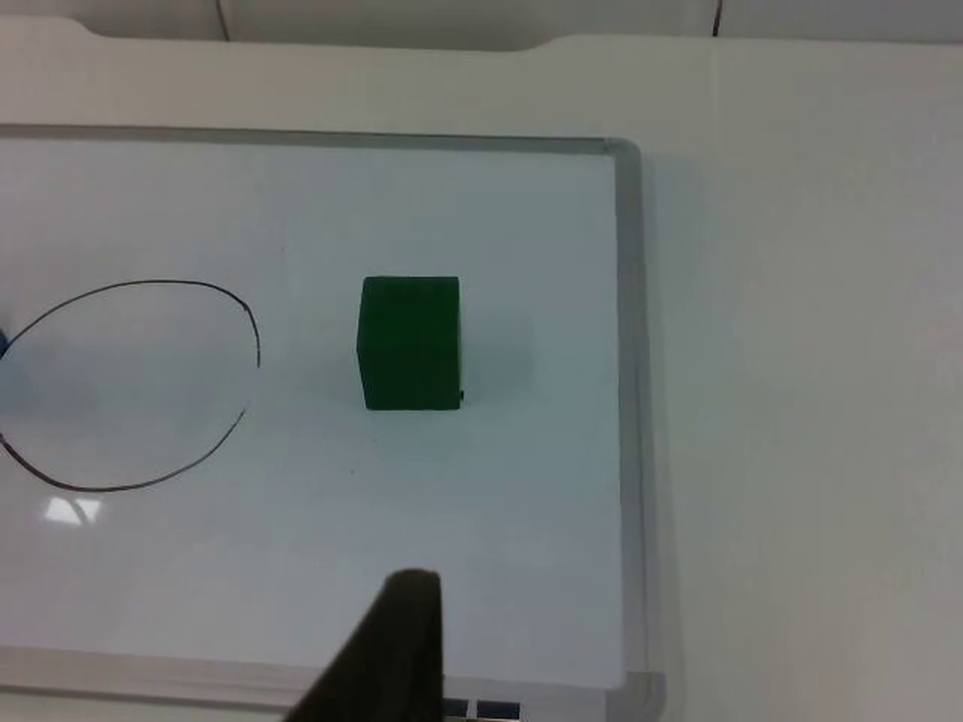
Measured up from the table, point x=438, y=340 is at 55 millimeters.
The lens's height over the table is 373 millimeters.
